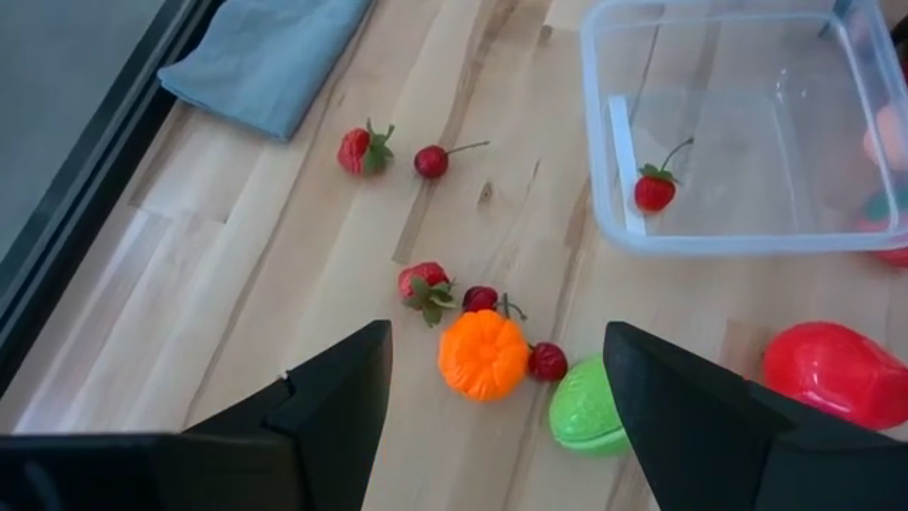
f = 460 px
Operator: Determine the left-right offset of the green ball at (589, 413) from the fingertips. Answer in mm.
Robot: 60 mm right
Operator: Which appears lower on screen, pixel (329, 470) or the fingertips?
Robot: pixel (329, 470)
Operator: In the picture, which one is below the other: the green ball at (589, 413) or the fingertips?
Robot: the green ball at (589, 413)
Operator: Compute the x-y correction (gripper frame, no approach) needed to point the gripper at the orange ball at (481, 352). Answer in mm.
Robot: 3 mm right and 83 mm down
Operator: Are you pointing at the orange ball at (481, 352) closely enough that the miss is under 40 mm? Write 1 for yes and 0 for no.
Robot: 0
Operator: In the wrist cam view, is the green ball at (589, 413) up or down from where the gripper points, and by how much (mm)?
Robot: 106 mm down
